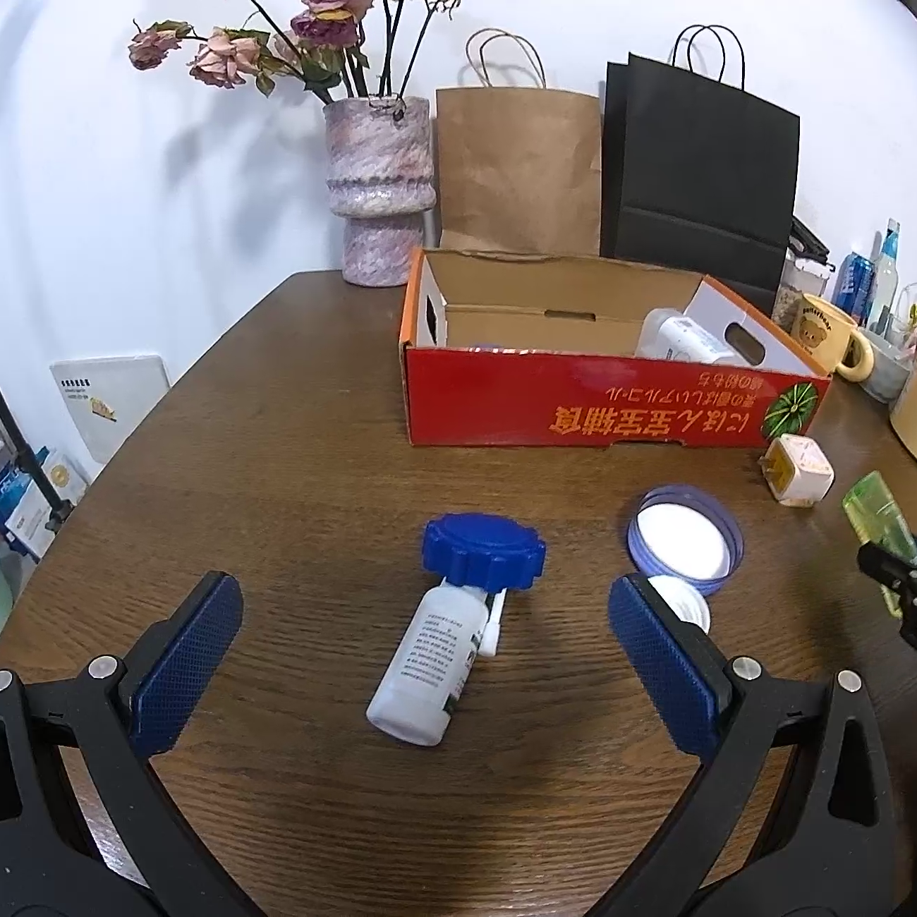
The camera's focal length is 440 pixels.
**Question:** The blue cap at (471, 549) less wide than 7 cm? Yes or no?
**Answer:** yes

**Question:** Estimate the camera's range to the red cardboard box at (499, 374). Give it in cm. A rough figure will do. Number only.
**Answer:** 23

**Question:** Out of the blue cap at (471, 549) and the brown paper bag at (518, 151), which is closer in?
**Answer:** blue cap

